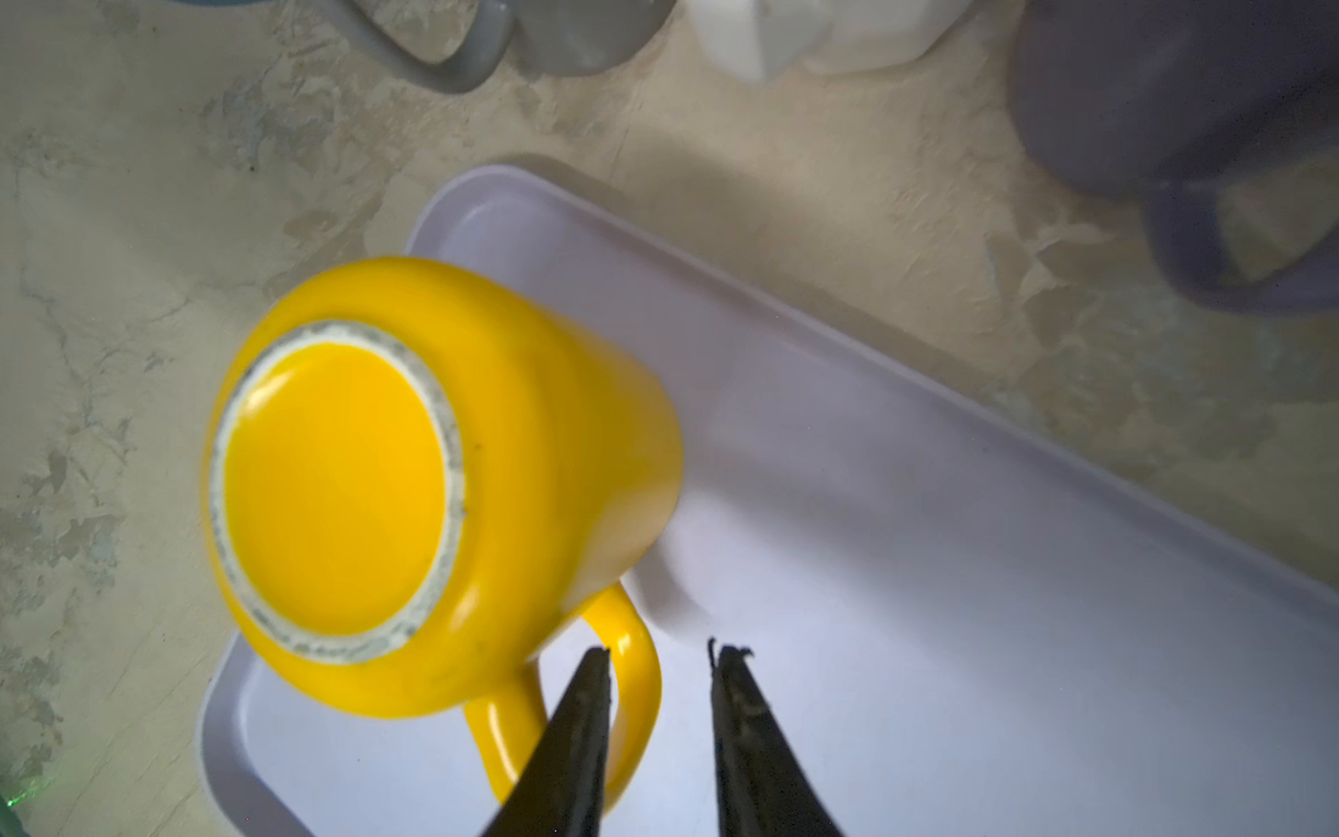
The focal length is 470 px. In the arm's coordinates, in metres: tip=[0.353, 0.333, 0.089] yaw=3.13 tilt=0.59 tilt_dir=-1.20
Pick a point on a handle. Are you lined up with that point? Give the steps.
Handle: pixel (504, 716)
Going straight down, the gripper lands at: (704, 587)
Offset right in the image ≈ -0.025 m
Offset up in the image ≈ -0.002 m
Image right, in the arm's axes = (cos(yaw), sin(yaw)) = (cos(3.13), sin(3.13)) = (-1.000, 0.012)
Image up, in the arm's axes = (-sin(yaw), cos(yaw)) = (-0.012, -1.000)
Move = offset right · image right + offset up · image up = -0.025 · (-1.000, 0.012) + (-0.002) · (-0.012, -1.000) = (0.025, 0.002) m
Target = tip + move = (0.353, 0.333) + (0.025, 0.002) = (0.378, 0.335) m
Distance to move = √(0.025² + 0.002²) = 0.025 m
Lined up (within 0.02 m)? 0.025 ≥ 0.02, so no
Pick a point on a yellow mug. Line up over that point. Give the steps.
Yellow mug: pixel (443, 455)
Going straight down, the gripper lands at: (704, 587)
Offset right in the image ≈ -0.023 m
Offset up in the image ≈ 0.043 m
Image right, in the arm's axes = (cos(yaw), sin(yaw)) = (cos(3.13), sin(3.13)) = (-1.000, 0.012)
Image up, in the arm's axes = (-sin(yaw), cos(yaw)) = (-0.012, -1.000)
Move = offset right · image right + offset up · image up = -0.023 · (-1.000, 0.012) + 0.043 · (-0.012, -1.000) = (0.022, -0.043) m
Target = tip + move = (0.353, 0.333) + (0.022, -0.043) = (0.375, 0.290) m
Distance to move = √(0.022² + (-0.043)²) = 0.048 m
Lined up already (within 0.02 m)? 0.048 ≥ 0.02, so no
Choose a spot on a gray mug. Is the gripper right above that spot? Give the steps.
Gray mug: pixel (569, 36)
Going straight down, the gripper lands at: (704, 587)
Offset right in the image ≈ -0.041 m
Offset up in the image ≈ 0.175 m
Image right, in the arm's axes = (cos(yaw), sin(yaw)) = (cos(3.13), sin(3.13)) = (-1.000, 0.012)
Image up, in the arm's axes = (-sin(yaw), cos(yaw)) = (-0.012, -1.000)
Move = offset right · image right + offset up · image up = -0.041 · (-1.000, 0.012) + 0.175 · (-0.012, -1.000) = (0.039, -0.175) m
Target = tip + move = (0.353, 0.333) + (0.039, -0.175) = (0.392, 0.158) m
Distance to move = √(0.039² + (-0.175)²) = 0.179 m
Lined up (within 0.02 m)? 0.179 ≥ 0.02, so no
